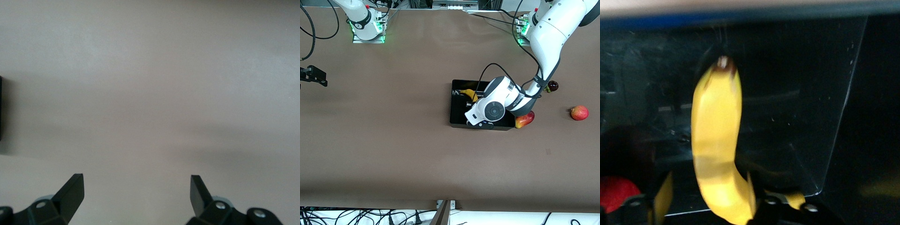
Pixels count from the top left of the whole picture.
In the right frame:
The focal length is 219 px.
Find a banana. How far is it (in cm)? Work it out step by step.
Location: (716, 142)
Edge pixels: (691, 146), (737, 141)
Apparent size = √((737 − 691)² + (146 − 141)²) = 46 px
Actual size ≈ 3.6 cm
Distance = focal length × actual size ÷ apparent size = 219 × 3.6 ÷ 46 = 17.1 cm
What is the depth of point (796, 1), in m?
0.15
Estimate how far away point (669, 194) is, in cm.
15.6
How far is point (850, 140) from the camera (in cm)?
20.8
